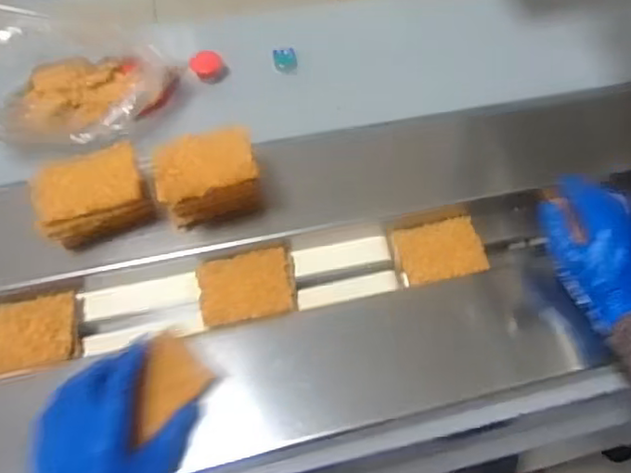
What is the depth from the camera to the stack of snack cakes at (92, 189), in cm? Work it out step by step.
Edges: (36, 221), (146, 177)
Real size parallel to the image plane ≈ 11.7 cm
Size in the image = √((146 - 36)² + (221 - 177)²) = 118 px
Focal length ≈ 590 px
Distance = focal length × real size / size in the image = 590 × 11.7 / 118 = 58.5 cm
